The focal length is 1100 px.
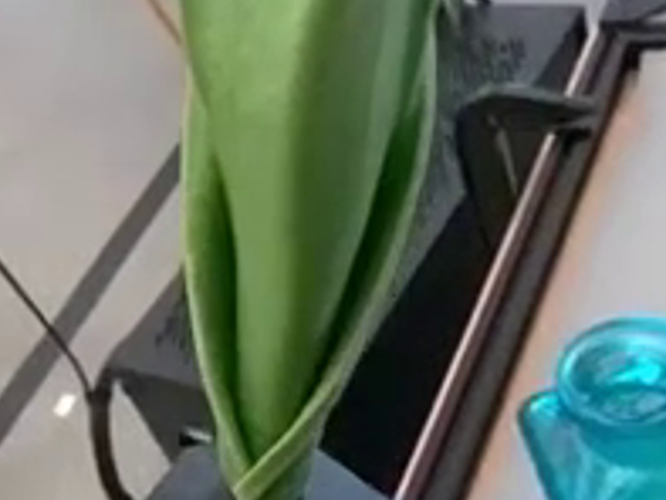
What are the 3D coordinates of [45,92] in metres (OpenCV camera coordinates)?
(-0.724, -0.393, 2.694)

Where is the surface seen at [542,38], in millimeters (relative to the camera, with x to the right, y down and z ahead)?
(204, -212, 1170)

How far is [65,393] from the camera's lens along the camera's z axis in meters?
1.890

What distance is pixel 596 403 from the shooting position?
0.347 metres

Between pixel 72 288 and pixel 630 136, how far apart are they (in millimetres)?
1611

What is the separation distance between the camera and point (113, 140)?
2446mm

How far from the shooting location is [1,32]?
3.008 m

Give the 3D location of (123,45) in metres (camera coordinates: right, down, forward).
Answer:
(-0.536, -0.514, 2.753)

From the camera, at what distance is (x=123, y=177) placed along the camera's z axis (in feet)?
7.603

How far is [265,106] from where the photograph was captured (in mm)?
85

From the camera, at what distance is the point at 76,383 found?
1903 millimetres

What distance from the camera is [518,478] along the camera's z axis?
18.89 inches

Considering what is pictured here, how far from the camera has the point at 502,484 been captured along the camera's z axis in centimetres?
48.0
